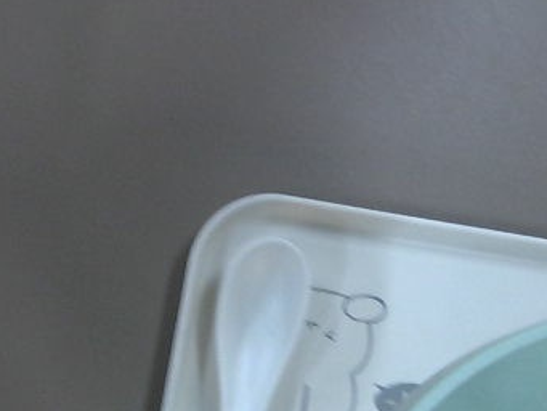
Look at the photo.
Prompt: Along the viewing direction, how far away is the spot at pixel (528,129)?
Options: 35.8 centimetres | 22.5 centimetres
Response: 35.8 centimetres

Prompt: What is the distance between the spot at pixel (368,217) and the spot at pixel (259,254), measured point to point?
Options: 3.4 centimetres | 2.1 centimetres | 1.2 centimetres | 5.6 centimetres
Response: 5.6 centimetres

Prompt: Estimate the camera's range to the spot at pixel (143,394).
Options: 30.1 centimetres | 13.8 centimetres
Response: 30.1 centimetres

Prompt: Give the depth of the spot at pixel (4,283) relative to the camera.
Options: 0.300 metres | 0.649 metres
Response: 0.300 metres

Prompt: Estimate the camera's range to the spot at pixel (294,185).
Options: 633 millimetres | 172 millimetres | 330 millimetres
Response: 330 millimetres

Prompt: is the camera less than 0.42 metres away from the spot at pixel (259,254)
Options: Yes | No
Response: Yes

